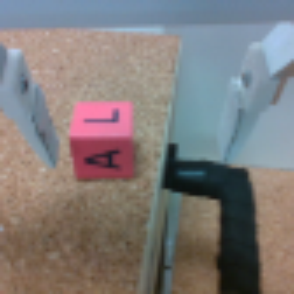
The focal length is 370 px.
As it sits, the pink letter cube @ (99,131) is 3.9 cm tall.
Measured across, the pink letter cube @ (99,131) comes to 3.3 cm.
